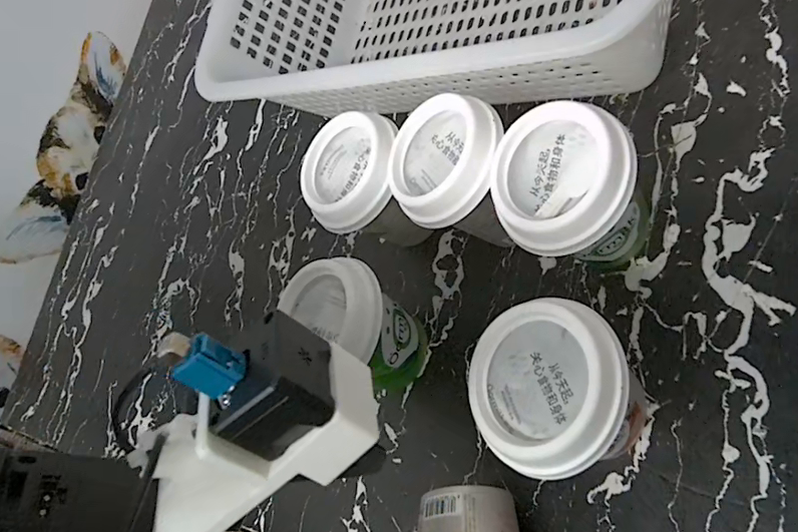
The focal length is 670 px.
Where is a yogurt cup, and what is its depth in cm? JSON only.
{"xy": [561, 408], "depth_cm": 28.1}
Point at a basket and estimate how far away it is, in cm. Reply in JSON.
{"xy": [527, 11], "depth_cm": 46.0}
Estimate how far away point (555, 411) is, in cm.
28.2
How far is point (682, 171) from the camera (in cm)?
36.3
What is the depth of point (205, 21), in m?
0.743
